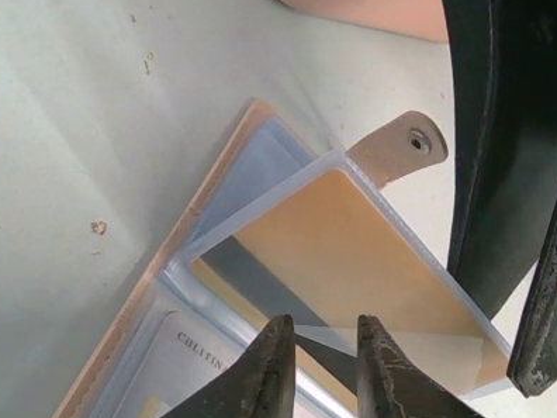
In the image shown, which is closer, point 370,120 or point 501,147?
point 501,147

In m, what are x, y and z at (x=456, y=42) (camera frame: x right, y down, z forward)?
(0.047, -0.044, 0.160)

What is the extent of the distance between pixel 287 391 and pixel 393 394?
1.16 inches

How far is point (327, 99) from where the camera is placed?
0.819ft

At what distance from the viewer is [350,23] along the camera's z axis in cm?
27.9

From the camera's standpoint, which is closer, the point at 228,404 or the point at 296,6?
the point at 228,404

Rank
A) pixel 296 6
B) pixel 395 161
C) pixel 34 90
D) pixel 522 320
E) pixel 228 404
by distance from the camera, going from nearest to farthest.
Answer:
1. pixel 228 404
2. pixel 522 320
3. pixel 34 90
4. pixel 395 161
5. pixel 296 6

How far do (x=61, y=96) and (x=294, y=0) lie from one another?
109 mm

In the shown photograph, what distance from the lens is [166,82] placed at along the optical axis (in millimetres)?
196

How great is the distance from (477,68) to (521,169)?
31mm

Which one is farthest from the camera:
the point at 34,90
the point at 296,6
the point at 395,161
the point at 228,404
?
the point at 296,6

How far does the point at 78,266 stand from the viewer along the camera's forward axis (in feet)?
0.513

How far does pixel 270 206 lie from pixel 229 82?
0.260 ft

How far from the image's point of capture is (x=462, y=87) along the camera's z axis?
162 mm

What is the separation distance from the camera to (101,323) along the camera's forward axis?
0.155 metres

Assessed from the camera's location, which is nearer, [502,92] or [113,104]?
[502,92]

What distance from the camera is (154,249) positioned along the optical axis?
172 millimetres

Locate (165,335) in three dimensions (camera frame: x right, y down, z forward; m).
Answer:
(-0.030, 0.035, 0.165)

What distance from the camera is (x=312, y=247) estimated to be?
15.3 cm

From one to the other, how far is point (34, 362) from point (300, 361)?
0.243 feet

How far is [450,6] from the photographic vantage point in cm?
15.7

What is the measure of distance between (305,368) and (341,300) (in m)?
0.032

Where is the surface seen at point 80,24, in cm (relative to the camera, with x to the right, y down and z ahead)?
(-5.6, -5.2, 18.2)
